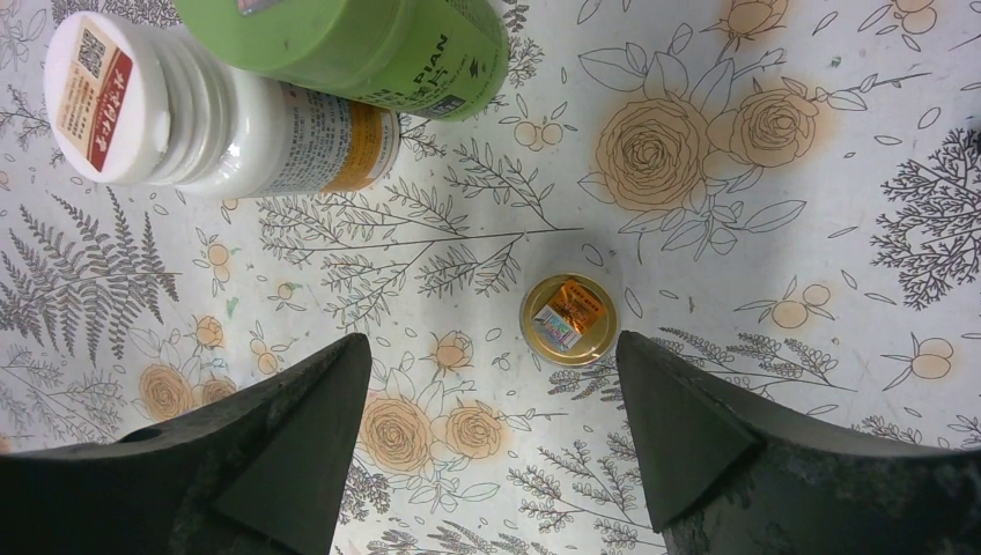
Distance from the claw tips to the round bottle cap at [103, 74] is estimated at 11.7 centimetres.
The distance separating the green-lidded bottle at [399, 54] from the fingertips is 8.2 centimetres.
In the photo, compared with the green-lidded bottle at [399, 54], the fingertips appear lower.
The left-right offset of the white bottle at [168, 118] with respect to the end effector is 7.4 centimetres to the left.
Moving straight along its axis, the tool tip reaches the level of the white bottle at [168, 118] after 2.0 centimetres.
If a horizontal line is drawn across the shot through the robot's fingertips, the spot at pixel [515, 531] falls below it.
